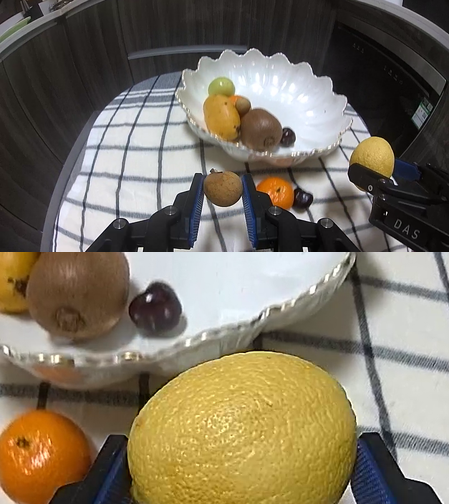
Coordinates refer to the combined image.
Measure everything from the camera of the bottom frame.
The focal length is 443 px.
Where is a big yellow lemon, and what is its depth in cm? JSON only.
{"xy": [242, 454], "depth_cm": 9.4}
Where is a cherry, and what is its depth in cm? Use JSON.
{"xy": [155, 306], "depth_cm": 22.7}
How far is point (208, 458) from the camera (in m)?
0.09
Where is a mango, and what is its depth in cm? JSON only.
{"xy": [5, 258], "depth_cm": 22.1}
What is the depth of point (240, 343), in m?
0.18
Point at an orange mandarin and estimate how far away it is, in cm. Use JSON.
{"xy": [42, 459], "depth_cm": 16.8}
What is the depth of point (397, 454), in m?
0.20
